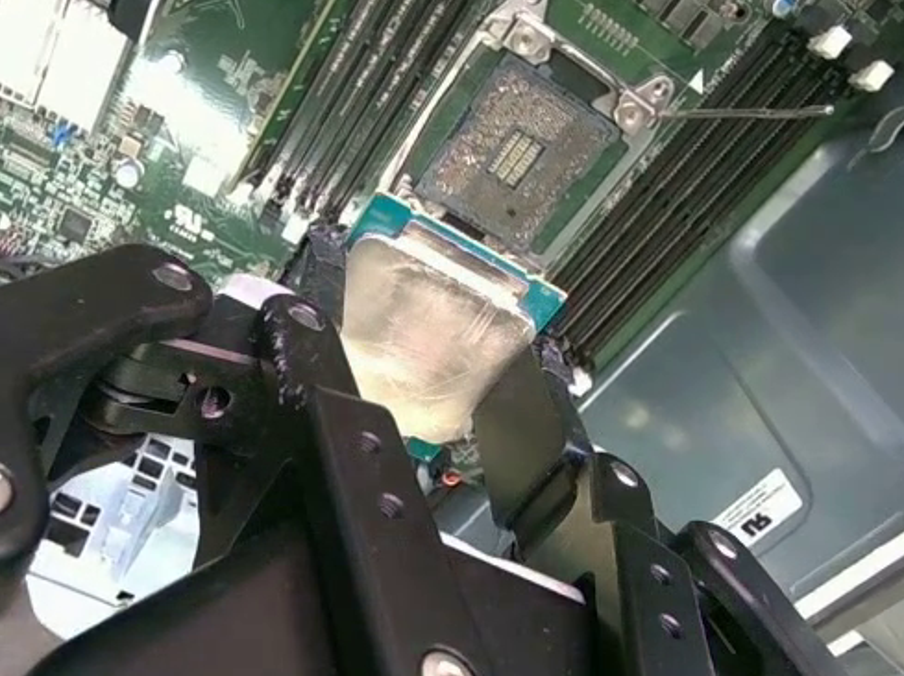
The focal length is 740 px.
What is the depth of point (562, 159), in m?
0.267
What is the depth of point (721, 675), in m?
0.101
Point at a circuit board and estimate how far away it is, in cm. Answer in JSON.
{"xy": [206, 100], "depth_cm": 26.1}
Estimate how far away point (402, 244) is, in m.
0.138
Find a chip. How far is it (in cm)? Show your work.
Position in the image: (525, 141)
Endpoints: (472, 225), (564, 91)
Apparent size = √((564 - 472)² + (225 - 91)²) = 163 px
Actual size ≈ 5.7 cm
Depth = focal length × actual size / apparent size = 740 × 5.7 / 163 = 25.9 cm
